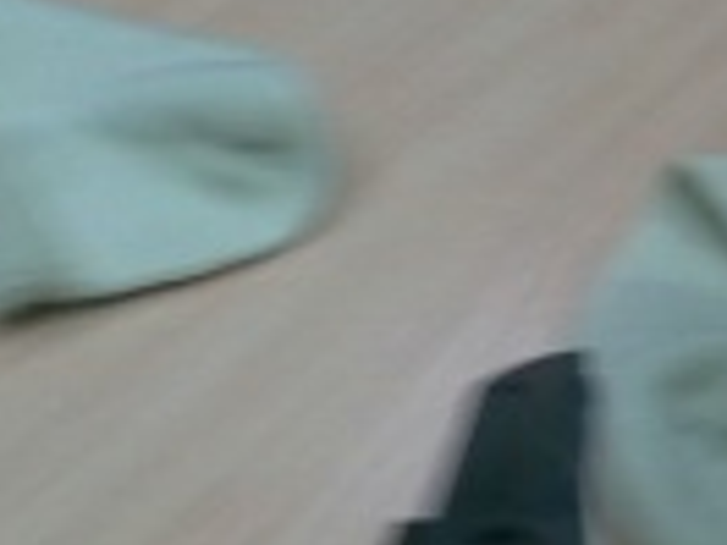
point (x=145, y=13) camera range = 29 cm.
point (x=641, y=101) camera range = 24 cm.
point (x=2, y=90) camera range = 25 cm.
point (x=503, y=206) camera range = 23 cm.
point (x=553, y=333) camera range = 20 cm.
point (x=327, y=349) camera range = 21 cm.
